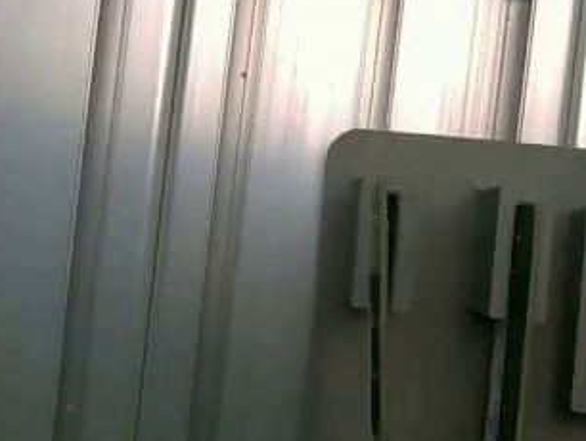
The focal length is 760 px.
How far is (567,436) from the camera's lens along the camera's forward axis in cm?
21.2

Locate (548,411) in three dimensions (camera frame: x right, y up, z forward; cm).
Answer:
(7.4, -5.5, 21.2)

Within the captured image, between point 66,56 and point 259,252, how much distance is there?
3.20 inches

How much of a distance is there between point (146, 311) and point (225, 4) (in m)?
0.094

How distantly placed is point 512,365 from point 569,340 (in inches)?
1.09

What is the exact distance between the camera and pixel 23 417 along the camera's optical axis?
0.223 metres

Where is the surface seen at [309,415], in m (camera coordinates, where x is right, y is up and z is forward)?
(0.005, -0.056, 0.217)

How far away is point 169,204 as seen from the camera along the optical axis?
22.5 centimetres

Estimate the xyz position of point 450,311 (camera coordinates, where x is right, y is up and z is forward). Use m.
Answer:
(0.045, -0.026, 0.214)

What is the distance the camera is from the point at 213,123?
226 millimetres

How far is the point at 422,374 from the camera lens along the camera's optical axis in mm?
214

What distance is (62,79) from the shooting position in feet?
0.743

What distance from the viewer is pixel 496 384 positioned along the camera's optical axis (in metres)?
0.204

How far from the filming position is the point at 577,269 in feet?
0.685

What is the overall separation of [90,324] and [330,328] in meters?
0.071

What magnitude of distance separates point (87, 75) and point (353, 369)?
0.116 meters

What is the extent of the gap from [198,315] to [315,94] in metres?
0.074

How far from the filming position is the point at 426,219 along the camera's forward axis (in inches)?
8.48
